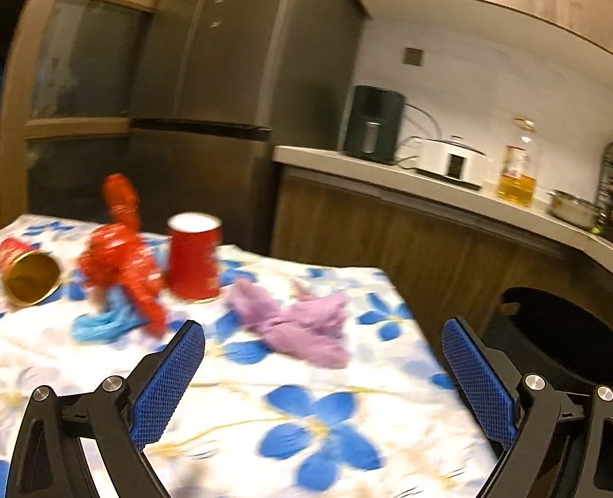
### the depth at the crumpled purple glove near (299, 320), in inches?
11 inches.

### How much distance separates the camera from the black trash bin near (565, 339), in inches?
12 inches.

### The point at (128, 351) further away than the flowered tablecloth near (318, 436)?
Yes.

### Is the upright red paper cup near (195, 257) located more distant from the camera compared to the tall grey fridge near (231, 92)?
No.

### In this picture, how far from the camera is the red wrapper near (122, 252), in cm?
23 centimeters.

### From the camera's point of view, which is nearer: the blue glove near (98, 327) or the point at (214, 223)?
The blue glove near (98, 327).

